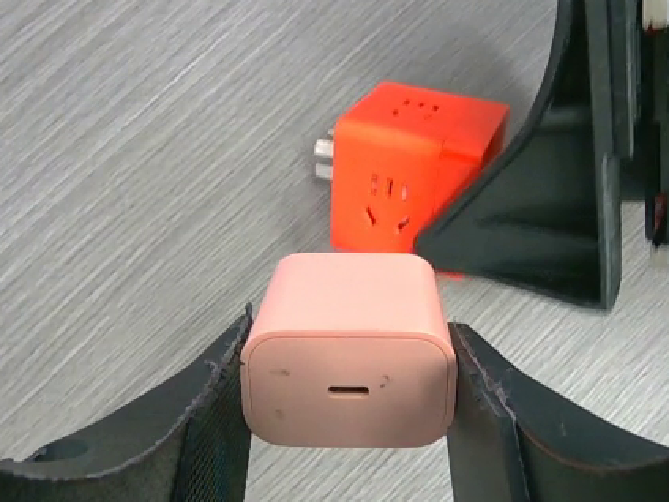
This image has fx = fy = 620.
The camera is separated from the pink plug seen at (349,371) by twelve centimetres.
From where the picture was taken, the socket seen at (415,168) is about twenty-three centimetres away.
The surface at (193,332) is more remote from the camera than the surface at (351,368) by nineteen centimetres.
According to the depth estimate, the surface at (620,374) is thirty centimetres from the camera.
